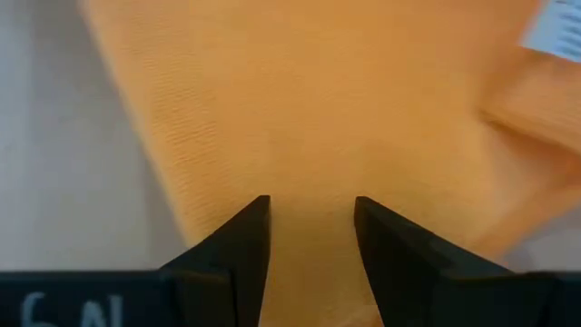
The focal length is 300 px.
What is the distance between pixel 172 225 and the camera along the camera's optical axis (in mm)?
118

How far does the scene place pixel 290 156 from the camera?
12.0cm

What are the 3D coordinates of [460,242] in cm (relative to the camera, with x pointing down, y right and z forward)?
(3.0, 6.4, 10.9)

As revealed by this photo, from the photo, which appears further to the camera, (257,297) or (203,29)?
(203,29)

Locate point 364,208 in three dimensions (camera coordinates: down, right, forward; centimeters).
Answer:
(1.5, 2.5, 9.8)

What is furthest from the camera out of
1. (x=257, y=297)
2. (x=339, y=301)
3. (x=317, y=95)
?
(x=317, y=95)

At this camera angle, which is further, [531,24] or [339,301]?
[531,24]

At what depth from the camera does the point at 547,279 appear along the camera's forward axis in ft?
0.127

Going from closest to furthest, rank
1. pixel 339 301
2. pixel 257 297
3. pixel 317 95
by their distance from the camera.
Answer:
pixel 257 297 → pixel 339 301 → pixel 317 95

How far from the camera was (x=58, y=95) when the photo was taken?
13.8 cm

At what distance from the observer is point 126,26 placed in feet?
0.460

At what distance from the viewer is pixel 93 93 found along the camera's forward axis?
0.137 m

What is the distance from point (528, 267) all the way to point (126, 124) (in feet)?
0.562

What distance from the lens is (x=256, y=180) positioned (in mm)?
118

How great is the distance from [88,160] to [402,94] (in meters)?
0.139

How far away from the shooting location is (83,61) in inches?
5.61

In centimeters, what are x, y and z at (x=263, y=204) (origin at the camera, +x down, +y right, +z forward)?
(1.4, -0.9, 9.8)

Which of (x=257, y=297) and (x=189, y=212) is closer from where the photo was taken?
(x=257, y=297)

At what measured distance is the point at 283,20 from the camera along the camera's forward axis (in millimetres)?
137

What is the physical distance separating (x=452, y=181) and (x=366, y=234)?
0.046 metres

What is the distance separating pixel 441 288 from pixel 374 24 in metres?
0.116

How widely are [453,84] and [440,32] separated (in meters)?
0.026

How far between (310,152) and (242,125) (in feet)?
0.101
